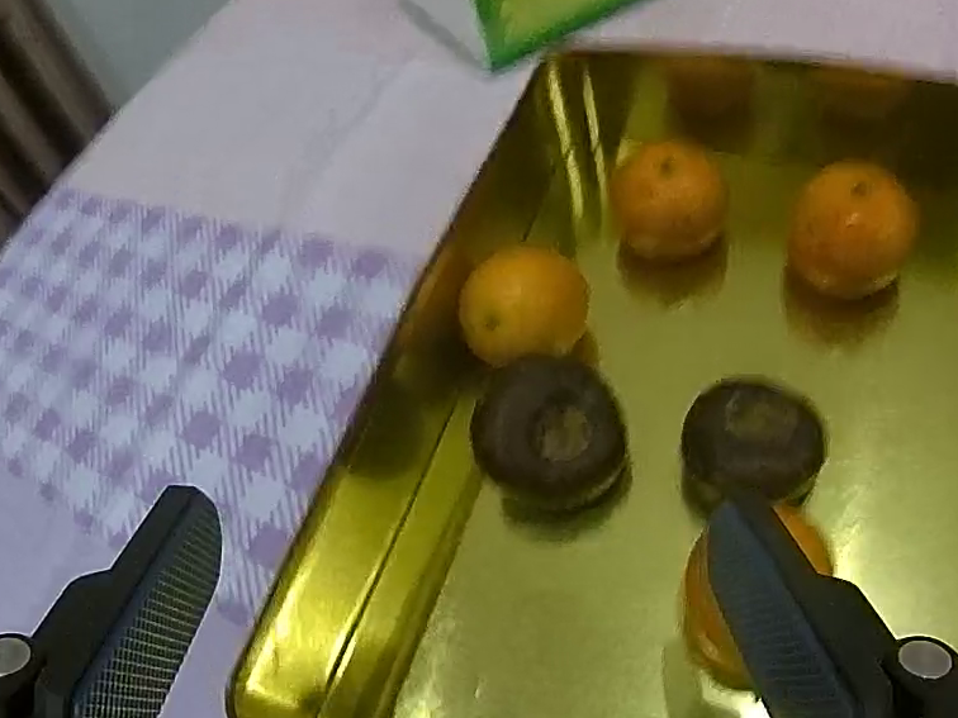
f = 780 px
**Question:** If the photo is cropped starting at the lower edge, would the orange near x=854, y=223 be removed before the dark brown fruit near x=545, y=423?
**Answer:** no

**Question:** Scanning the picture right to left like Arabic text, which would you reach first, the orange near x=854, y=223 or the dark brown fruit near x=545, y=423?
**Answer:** the orange

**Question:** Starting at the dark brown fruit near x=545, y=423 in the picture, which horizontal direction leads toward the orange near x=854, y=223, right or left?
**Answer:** right

